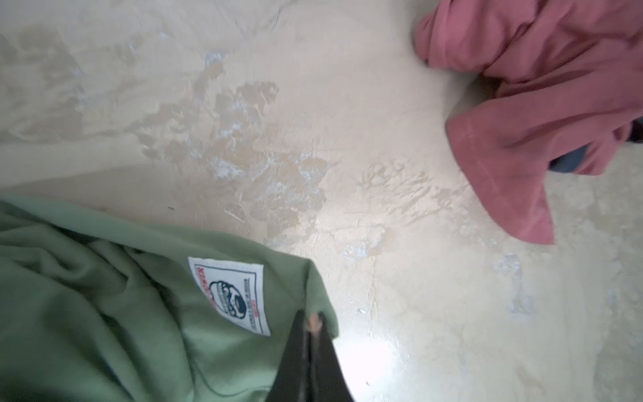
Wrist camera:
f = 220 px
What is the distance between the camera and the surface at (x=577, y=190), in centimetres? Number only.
25.3
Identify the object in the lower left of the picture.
It is a green cloth with a white printed patch.
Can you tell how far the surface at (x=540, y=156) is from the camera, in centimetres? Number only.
18.5
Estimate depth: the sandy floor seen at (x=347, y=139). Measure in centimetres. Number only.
21.9
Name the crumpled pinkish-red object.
A piece of cloth
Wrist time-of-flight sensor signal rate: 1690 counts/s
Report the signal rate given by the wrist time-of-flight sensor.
The signal rate is 1690 counts/s.
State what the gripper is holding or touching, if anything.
The green fabric
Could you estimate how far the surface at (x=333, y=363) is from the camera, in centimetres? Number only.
6.5
